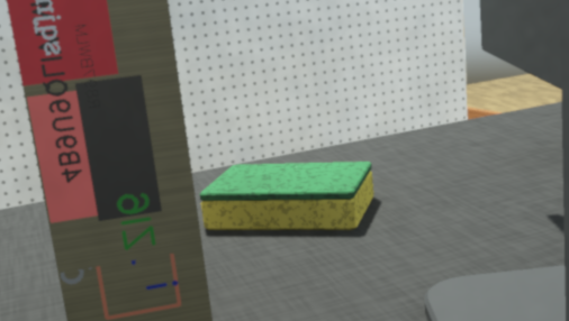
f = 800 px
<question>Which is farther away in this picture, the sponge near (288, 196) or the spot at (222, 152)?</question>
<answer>spot at (222, 152)</answer>
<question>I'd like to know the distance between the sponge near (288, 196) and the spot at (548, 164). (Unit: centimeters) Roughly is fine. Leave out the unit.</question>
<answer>23</answer>
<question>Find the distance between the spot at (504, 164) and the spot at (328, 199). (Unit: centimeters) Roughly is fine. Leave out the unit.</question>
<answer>19</answer>
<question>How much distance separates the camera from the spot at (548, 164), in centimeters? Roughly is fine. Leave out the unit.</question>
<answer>65</answer>
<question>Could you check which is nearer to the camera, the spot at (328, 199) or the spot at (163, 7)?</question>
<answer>spot at (163, 7)</answer>
